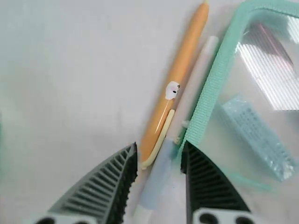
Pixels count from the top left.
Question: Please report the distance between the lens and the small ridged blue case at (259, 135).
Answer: 152 millimetres.

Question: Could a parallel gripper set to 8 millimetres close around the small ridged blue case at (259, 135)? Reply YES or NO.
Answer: NO.

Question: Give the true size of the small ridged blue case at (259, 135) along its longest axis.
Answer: 66 millimetres.

